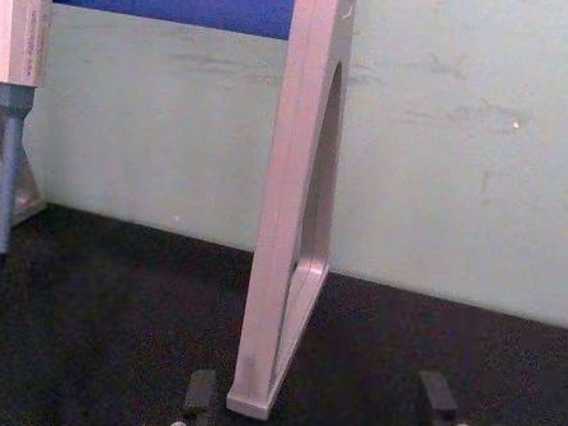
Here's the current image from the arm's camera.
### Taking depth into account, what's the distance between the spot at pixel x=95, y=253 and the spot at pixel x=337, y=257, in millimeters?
roughly 207 mm

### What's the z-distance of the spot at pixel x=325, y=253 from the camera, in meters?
roughly 0.413 m

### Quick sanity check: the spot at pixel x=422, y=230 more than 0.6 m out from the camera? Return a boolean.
false

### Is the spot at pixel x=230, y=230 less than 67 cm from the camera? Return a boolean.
true

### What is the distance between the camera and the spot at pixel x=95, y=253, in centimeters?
roughly 42.9 cm

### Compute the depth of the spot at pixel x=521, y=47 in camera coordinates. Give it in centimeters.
roughly 33.3 cm

